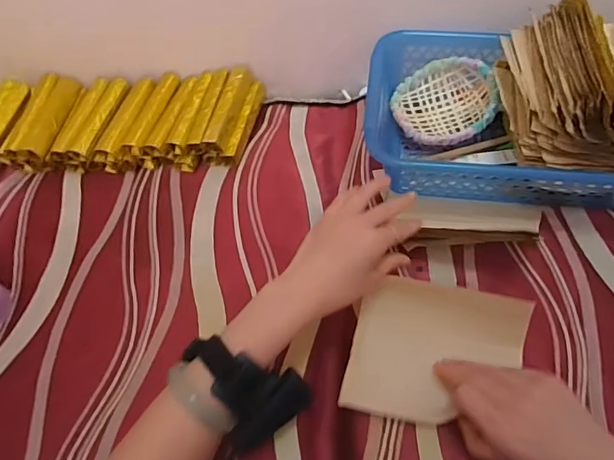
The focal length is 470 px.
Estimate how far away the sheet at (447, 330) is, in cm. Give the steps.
Endpoints: (353, 333), (521, 366)
Actual size ≈ 15.1 cm
Size in the image = sqrt((521 - 353)^2 + (366 - 333)^2) = 171 px
Depth = focal length * actual size / size in the image = 470 * 15.1 / 171 = 41.5 cm
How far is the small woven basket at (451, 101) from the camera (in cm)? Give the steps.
Endpoints: (390, 102), (500, 103)
Actual size ≈ 14.1 cm
Size in the image = sqrt((500 - 390)^2 + (103 - 102)^2) = 110 px
Depth = focal length * actual size / size in the image = 470 * 14.1 / 110 = 60.2 cm
